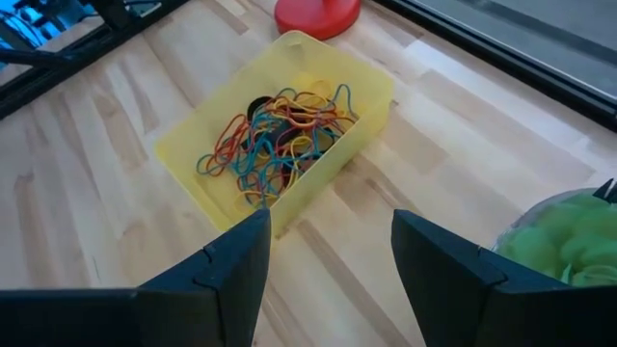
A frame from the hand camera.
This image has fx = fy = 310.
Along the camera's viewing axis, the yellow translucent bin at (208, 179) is 16.8 inches out.
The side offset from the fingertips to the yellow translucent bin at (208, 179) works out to 5.7 inches to the left.
